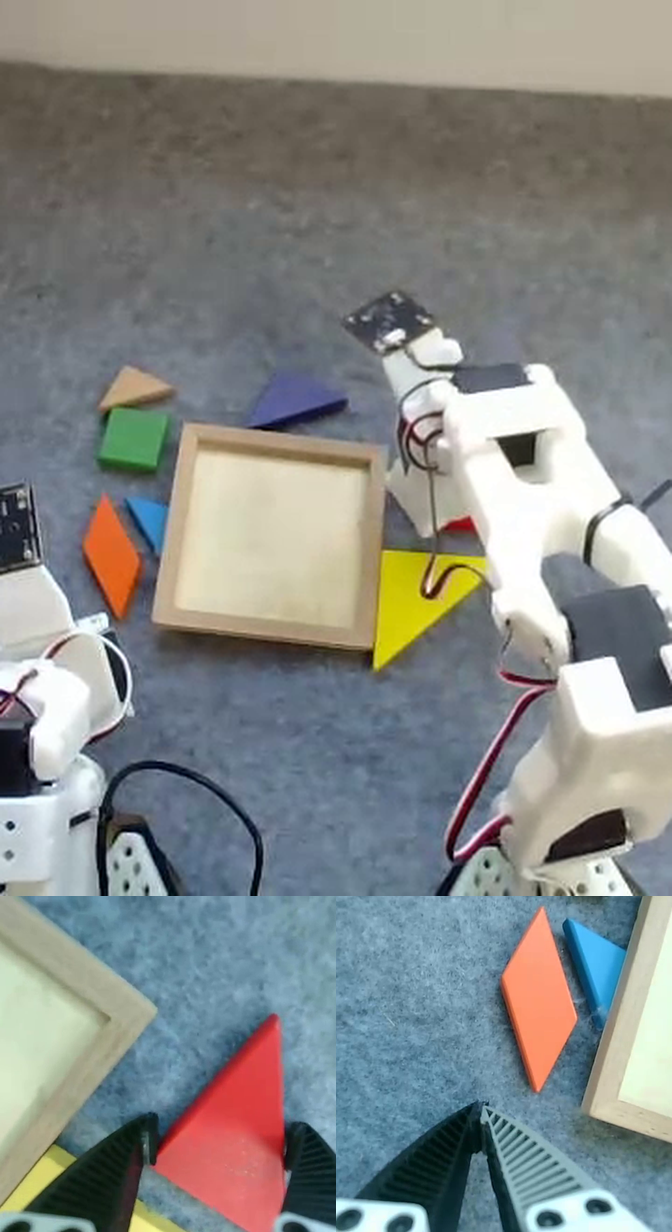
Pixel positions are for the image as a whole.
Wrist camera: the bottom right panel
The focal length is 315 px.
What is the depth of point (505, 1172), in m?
0.088
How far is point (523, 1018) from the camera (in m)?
0.125
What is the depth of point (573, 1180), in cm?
8.3
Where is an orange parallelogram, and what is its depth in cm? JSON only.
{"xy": [540, 1011], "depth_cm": 12.6}
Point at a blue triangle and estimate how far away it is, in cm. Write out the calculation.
Pixel: (596, 962)
Endpoints: (577, 976), (623, 961)
Apparent size = √((623 - 577)² + (976 - 961)²) = 48 px
Physical size ≈ 2.0 cm
Depth = focal length · physical size / apparent size = 315 · 2.0 / 48 = 13.1 cm
